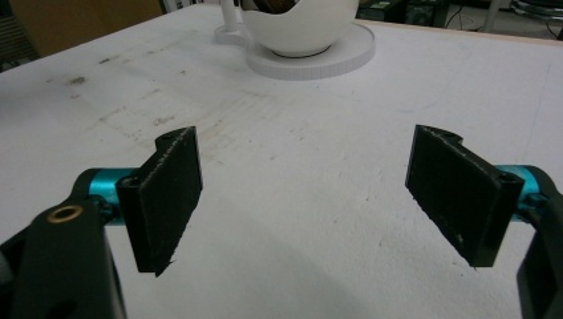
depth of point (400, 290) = 142 mm
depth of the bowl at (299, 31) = 295 mm
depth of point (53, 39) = 1473 mm
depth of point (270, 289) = 150 mm
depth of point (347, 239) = 166 mm
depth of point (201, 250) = 172 mm
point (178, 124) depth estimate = 281 mm
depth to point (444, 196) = 86 mm
